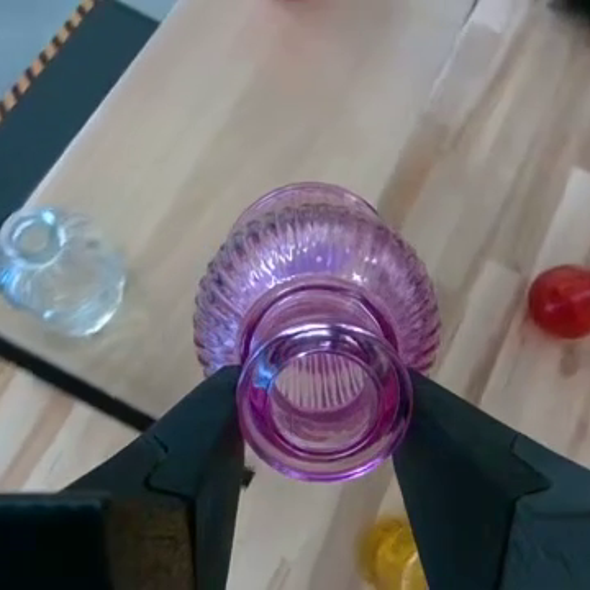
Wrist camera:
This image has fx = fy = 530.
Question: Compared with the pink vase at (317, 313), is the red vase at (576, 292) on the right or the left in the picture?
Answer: Right

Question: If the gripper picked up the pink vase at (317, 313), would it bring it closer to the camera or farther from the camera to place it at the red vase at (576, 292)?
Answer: Farther

